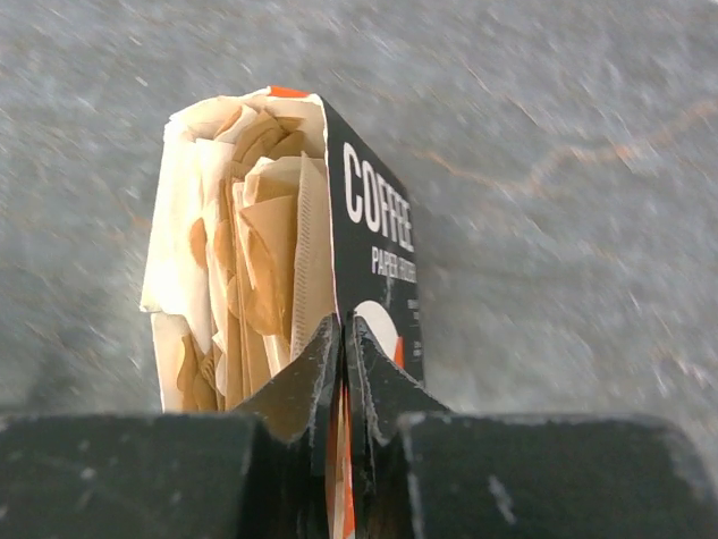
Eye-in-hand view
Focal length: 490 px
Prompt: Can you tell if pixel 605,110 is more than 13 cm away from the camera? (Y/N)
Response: Y.

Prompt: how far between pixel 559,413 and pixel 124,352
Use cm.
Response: 26.5

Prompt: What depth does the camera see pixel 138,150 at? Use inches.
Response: 11.5

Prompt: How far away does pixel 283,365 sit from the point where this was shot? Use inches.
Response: 6.0

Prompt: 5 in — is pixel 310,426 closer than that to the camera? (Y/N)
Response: Y.

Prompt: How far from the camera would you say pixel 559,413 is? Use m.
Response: 0.301

